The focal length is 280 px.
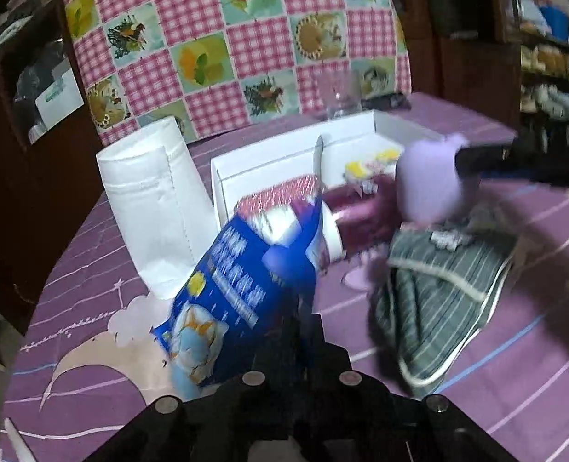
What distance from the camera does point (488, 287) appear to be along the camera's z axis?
0.131 metres

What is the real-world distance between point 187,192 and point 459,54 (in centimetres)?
78.2

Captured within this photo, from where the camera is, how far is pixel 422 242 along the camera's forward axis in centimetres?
15.9

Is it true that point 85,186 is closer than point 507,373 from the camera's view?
No

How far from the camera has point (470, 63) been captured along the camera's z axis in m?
0.562

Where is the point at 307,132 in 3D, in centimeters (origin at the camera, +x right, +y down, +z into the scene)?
(3.3, -14.9, 40.5)

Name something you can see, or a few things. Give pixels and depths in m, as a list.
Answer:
- white paper roll [150,208]: 0.208 m
- blue eye-mask pouch [242,282]: 0.172 m

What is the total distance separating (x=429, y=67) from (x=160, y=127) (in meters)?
0.711

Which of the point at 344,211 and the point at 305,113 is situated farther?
the point at 305,113

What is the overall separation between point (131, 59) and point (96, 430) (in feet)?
2.084

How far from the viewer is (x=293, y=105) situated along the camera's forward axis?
0.613m

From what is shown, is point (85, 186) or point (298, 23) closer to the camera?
point (298, 23)

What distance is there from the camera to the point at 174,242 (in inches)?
9.10

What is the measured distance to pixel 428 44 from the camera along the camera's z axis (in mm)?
546

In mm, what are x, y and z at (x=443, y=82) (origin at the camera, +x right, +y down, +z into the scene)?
(420, -413, 597)

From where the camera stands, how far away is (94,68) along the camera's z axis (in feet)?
1.452

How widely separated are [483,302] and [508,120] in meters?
0.956

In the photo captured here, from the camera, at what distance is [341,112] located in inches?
19.25
